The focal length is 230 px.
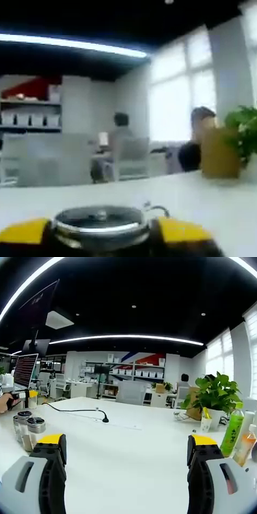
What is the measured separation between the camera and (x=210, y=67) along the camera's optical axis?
314.2cm

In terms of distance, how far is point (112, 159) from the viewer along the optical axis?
2818mm

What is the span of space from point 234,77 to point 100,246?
10.173 feet

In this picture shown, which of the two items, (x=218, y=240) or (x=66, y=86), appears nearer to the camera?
(x=218, y=240)

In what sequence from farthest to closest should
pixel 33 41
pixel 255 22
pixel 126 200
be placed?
pixel 33 41 → pixel 255 22 → pixel 126 200

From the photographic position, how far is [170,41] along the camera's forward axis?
12.818 ft

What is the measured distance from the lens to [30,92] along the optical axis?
472.2 centimetres

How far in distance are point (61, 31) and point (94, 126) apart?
253.3 cm

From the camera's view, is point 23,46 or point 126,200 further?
point 23,46

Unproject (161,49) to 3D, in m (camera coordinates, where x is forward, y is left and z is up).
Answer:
(4.183, -0.652, 1.498)

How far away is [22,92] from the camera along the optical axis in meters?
4.636

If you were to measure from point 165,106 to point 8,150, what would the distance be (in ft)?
9.276

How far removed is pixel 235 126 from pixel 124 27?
3.046 metres

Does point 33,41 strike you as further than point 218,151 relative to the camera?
Yes

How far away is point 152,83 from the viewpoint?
14.599 ft

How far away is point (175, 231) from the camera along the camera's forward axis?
0.308 feet

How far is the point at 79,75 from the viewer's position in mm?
5329

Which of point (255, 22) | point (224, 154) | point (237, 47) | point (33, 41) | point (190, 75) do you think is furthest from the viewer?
point (190, 75)

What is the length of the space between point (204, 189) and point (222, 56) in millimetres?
2614

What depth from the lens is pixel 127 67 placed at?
519.5 centimetres

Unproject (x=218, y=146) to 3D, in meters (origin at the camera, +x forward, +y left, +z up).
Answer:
(1.021, -0.425, -0.084)

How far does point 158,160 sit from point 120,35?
2.209m

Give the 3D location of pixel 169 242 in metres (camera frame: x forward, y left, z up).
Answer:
(0.086, -0.018, -0.047)
